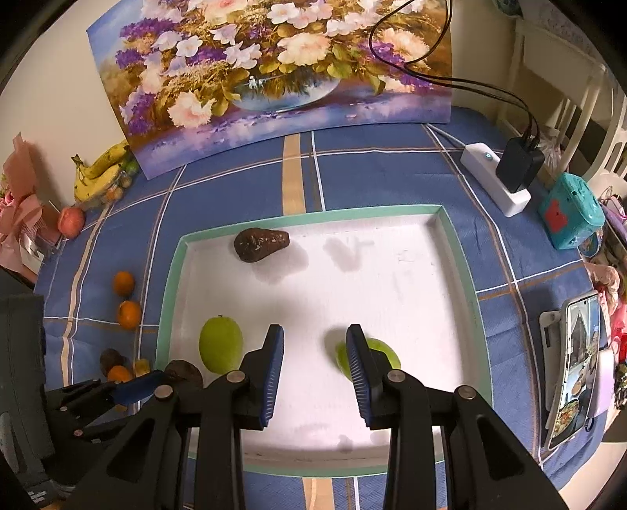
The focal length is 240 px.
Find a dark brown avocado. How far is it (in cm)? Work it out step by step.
Position in the image: (260, 243)
Edges: (236, 253), (281, 230)
Apparent size = √((281 - 236)² + (253 - 230)²) = 51 px
Actual size ≈ 4.9 cm
Depth = focal length · actual size / apparent size = 240 · 4.9 / 51 = 23.1 cm
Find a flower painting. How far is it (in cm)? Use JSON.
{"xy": [274, 79], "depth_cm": 26.6}
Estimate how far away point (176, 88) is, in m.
0.249
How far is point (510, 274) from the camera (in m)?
0.192
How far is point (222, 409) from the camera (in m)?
0.060
